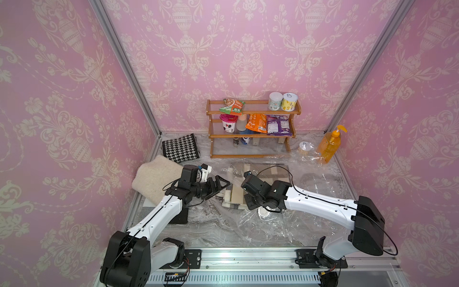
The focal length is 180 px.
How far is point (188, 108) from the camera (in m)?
1.112
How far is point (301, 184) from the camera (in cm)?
98.1
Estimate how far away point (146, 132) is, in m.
1.126
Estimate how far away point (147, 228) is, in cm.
46.0
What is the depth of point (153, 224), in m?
0.482
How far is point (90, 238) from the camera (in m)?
0.687
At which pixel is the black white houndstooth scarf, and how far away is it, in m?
(183, 148), 1.086 m
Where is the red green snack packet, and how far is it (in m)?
(232, 106), 0.885 m
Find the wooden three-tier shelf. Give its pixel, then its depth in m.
(228, 119), 0.952 m
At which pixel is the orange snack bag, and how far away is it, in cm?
(256, 122), 102.2 cm
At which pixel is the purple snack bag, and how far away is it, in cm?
(278, 125), 101.5 cm
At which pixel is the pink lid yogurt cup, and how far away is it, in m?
(229, 121), 0.966 m
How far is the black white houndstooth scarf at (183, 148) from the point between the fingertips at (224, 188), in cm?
41.8
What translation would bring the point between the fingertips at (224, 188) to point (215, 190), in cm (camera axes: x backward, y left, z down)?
9.4, 3.4, -1.2
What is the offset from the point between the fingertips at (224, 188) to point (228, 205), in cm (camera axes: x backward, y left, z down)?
-6.6, -1.4, 9.9
